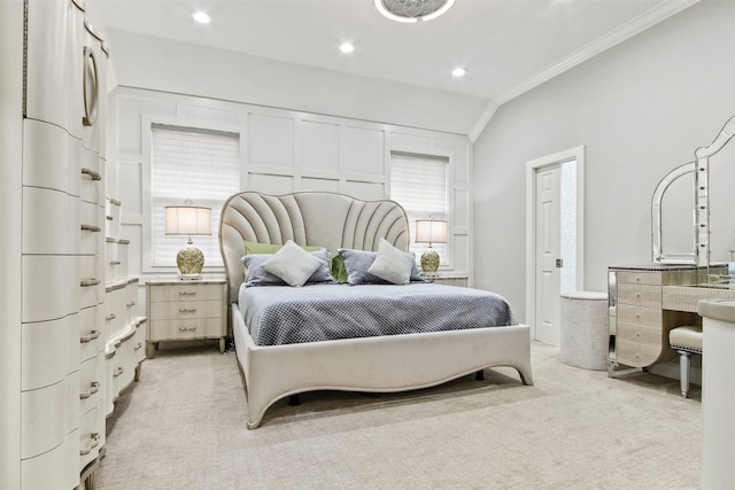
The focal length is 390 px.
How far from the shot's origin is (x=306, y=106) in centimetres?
449

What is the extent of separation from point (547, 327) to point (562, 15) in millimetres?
3012

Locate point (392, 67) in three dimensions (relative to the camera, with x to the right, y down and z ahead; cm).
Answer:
(26, -189, 415)

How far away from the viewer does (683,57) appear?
3.02m

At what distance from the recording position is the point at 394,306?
2.56m

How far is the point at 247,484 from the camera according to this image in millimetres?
1583

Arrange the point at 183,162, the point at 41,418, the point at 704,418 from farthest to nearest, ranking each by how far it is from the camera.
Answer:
the point at 183,162, the point at 41,418, the point at 704,418

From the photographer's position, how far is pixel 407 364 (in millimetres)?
2484

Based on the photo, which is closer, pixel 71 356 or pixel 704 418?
pixel 704 418

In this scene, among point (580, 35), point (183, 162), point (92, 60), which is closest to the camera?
point (92, 60)

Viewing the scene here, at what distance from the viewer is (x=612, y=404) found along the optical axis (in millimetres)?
2457

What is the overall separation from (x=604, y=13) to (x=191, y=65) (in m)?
3.73

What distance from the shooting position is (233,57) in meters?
3.89

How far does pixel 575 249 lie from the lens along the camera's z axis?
396 cm

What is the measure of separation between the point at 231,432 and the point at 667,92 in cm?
395

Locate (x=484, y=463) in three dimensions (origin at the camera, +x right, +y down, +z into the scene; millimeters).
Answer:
(520, 973, 1746)

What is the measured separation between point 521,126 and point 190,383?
4292mm

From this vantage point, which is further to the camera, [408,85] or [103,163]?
[408,85]

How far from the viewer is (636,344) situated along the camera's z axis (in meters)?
2.83

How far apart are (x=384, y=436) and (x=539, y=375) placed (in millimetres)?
1632

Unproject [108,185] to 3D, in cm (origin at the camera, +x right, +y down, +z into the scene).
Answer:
(-238, -55, 360)

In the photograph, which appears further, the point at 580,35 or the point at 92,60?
the point at 580,35

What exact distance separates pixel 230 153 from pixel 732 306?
4.37m
